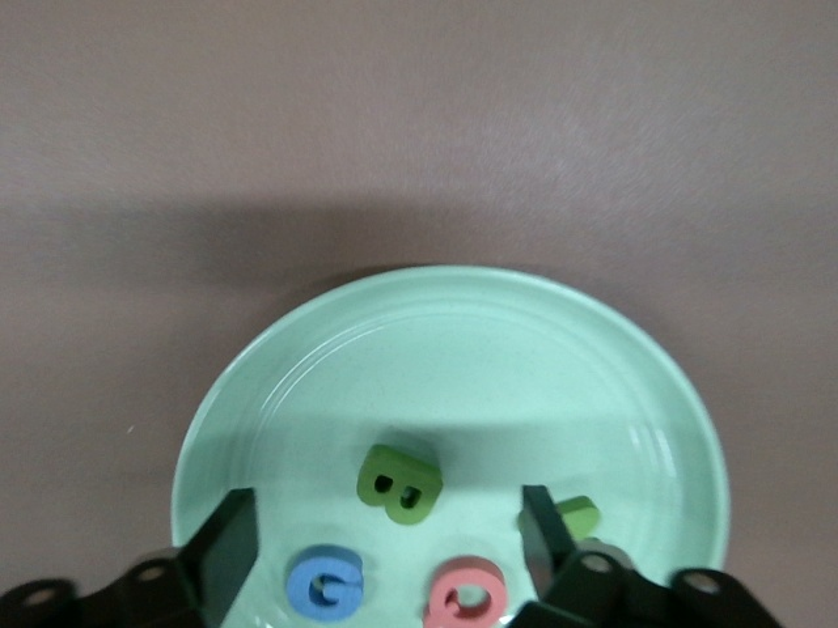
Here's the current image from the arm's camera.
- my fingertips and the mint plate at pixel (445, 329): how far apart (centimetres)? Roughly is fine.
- Approximately 6 cm
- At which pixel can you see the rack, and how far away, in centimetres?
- Not in view
